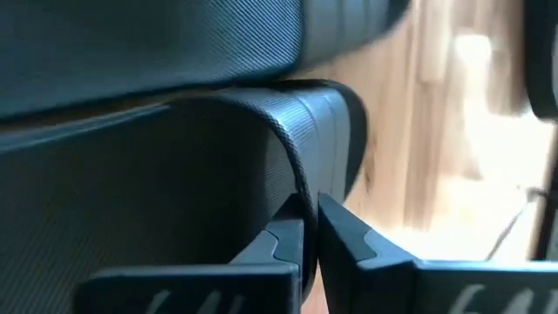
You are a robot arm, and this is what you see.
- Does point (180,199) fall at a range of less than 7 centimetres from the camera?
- Nope
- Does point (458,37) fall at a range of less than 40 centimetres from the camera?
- Yep
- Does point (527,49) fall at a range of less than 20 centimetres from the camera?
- Nope
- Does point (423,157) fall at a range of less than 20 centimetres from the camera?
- Nope
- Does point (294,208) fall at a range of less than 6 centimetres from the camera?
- Nope
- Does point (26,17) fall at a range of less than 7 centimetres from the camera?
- Nope
